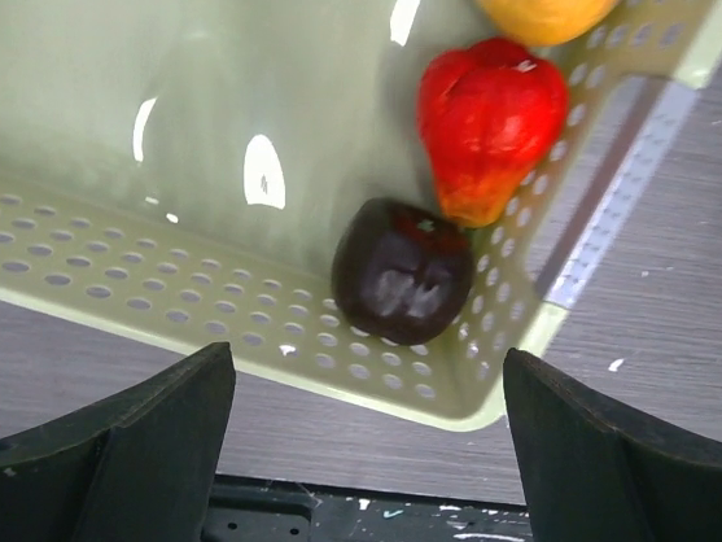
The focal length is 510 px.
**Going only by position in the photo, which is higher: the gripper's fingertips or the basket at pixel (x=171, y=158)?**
the basket at pixel (x=171, y=158)

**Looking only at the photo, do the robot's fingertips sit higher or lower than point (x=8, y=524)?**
higher

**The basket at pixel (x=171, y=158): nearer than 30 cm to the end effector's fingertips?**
yes

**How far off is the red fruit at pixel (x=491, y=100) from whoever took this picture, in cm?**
18.2 cm

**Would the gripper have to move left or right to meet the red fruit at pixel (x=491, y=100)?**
right

